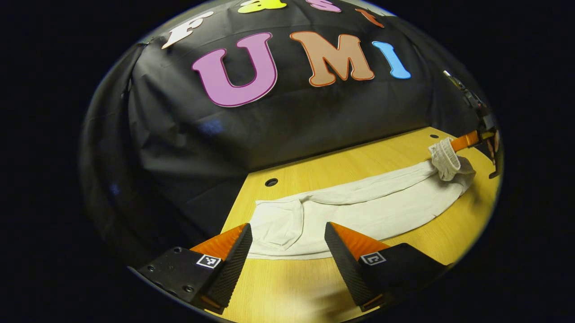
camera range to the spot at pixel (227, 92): 0.401 m
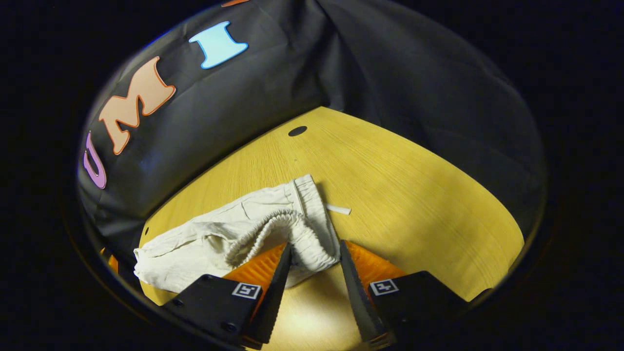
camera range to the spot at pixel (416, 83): 0.325 m
